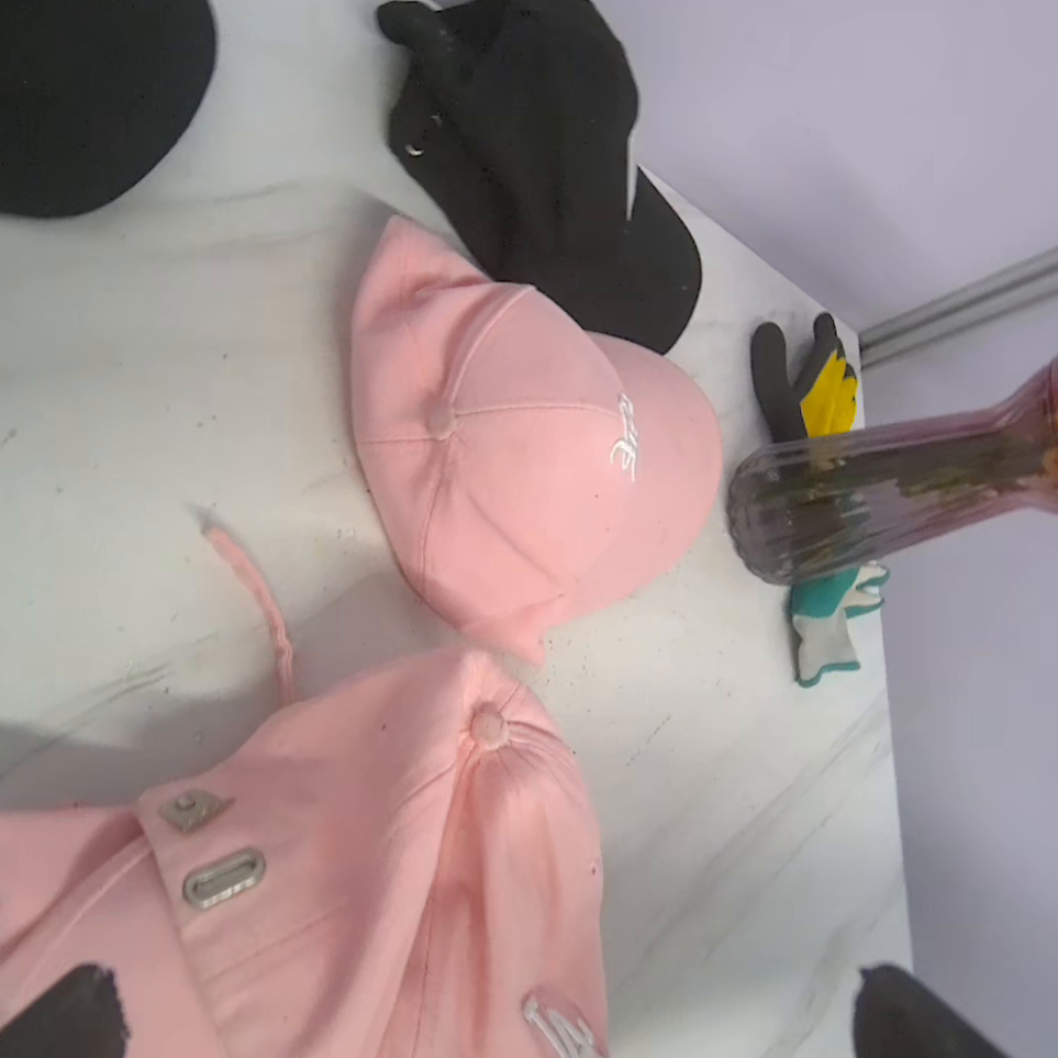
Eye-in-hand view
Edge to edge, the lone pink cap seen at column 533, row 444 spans 153 mm.
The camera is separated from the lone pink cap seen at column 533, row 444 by 342 mm.
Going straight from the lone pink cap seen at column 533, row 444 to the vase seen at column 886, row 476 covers 287 mm.
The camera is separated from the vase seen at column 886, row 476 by 494 mm.
